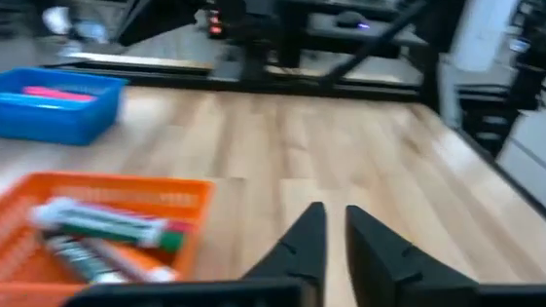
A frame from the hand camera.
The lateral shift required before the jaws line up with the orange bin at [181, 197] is 123 mm to the left.
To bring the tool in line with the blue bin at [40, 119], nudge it left.
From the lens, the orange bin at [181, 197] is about 274 mm away.
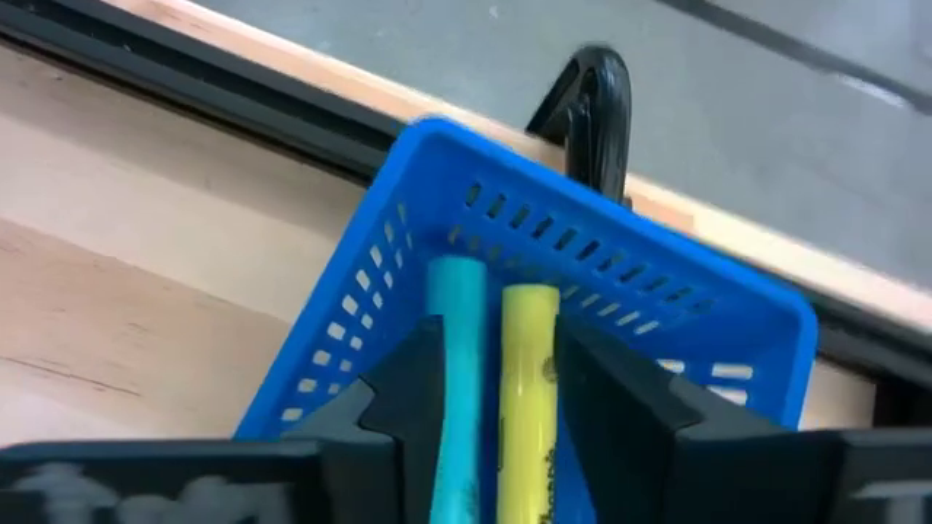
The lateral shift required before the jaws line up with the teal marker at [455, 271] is 13 mm to the left.
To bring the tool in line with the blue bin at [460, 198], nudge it left.
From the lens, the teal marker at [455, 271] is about 129 mm away.
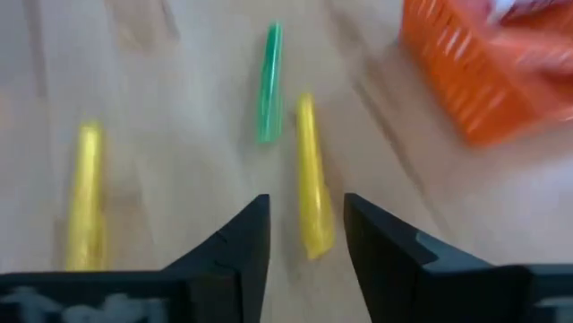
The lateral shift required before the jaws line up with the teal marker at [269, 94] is 19 mm to the left.
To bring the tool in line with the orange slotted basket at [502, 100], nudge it right.
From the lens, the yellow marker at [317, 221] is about 137 mm away.
